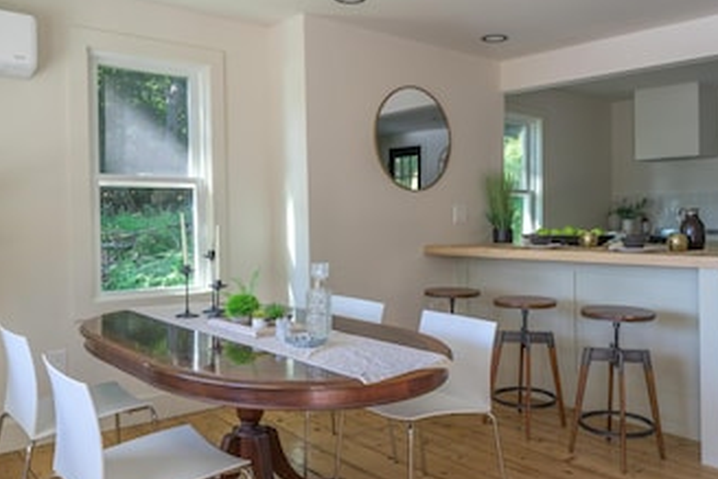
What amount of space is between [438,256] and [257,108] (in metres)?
1.58

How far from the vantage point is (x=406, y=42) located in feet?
14.3

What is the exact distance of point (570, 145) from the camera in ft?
20.5

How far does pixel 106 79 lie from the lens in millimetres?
3713

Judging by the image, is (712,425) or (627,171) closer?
(712,425)

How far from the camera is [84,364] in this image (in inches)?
141

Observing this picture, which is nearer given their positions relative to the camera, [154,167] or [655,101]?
[154,167]

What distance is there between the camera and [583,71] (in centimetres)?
446

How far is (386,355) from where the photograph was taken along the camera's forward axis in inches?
83.6

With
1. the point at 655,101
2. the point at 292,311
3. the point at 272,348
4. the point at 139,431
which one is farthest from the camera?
the point at 655,101

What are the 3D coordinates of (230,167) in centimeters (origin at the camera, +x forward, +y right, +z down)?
(407, -78, -45)

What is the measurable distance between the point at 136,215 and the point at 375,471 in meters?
1.97

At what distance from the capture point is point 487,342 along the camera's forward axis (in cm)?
252

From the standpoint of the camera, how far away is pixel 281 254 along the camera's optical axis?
419 cm

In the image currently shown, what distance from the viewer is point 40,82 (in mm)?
3390

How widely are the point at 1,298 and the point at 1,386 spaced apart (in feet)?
1.43

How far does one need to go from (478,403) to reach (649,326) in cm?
149

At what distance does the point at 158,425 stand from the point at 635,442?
2.57 metres

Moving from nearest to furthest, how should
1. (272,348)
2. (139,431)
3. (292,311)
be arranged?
(272,348)
(292,311)
(139,431)

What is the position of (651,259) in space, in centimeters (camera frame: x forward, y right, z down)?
(314, 142, 10)

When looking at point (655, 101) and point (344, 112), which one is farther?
point (655, 101)

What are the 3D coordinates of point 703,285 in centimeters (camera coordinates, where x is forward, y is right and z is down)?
(305, 164, 22)

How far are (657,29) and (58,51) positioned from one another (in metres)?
3.49
